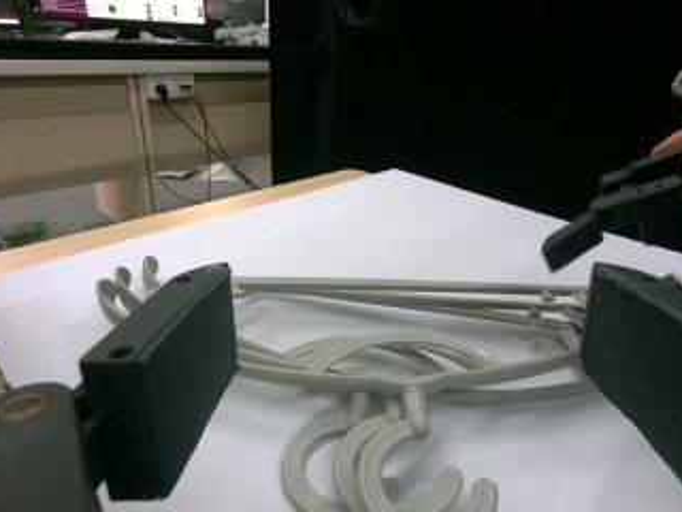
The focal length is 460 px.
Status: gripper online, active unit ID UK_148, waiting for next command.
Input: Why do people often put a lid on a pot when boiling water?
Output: A lid traps heat and steam, so the water boils sooner and uses less energy.
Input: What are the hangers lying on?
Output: A white tabletop surface.
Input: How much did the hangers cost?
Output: Can't tell from the photo.
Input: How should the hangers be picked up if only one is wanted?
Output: Grip a single hanger by its hook and lift it slowly so it doesn't snag on the others.
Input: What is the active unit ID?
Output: UK_148
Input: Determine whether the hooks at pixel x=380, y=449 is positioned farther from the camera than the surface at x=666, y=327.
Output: Yes
